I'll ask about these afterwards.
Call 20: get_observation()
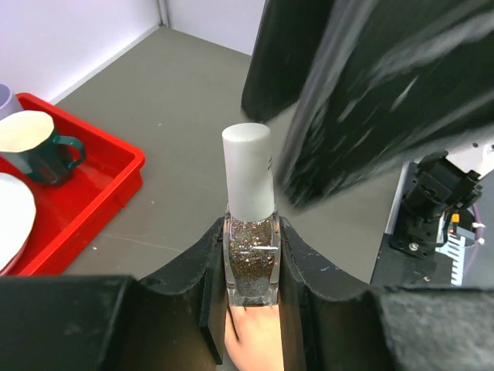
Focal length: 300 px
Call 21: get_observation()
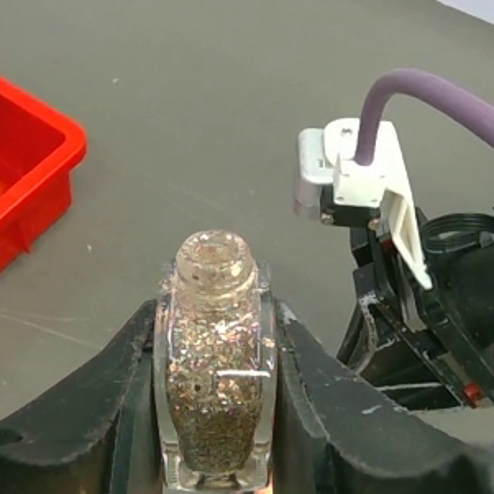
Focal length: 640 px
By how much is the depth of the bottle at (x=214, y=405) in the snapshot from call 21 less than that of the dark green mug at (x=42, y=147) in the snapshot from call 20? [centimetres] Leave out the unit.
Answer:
33.2
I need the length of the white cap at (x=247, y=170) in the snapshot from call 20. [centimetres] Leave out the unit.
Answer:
3.3
